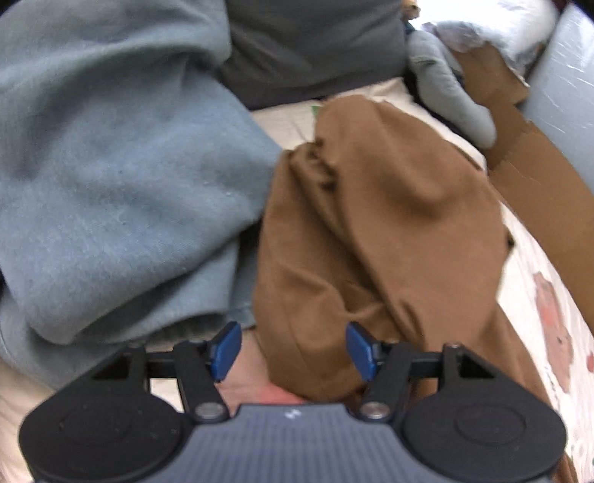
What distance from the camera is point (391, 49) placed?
0.43 metres

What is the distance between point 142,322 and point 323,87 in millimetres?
454

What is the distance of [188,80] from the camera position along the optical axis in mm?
223

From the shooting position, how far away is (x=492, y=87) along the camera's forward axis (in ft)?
1.70

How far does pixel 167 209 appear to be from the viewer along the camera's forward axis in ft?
0.61

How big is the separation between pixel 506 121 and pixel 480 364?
77.0cm

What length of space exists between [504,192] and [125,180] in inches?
32.98

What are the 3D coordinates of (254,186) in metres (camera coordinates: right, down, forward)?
(-0.036, -0.047, 0.237)

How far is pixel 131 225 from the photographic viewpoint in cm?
16.7

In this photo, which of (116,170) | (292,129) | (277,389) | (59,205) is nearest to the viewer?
(59,205)

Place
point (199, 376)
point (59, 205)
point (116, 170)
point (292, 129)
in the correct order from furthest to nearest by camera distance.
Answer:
point (292, 129) > point (116, 170) > point (59, 205) > point (199, 376)

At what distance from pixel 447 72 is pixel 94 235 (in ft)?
2.08

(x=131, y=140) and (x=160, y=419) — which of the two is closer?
(x=160, y=419)

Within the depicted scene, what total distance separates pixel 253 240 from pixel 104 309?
0.489 feet

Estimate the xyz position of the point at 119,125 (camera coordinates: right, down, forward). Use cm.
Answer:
(-13.9, -9.4, 17.6)

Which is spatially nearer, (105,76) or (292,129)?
(105,76)

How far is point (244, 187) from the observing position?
9.08 inches

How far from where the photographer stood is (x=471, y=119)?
47.2 centimetres

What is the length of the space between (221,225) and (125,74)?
0.493 ft

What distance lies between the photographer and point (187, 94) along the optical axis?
22.8 cm

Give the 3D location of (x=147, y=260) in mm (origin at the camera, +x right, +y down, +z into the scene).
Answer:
(-99, 11, 166)

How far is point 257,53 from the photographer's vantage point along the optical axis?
33.4 cm
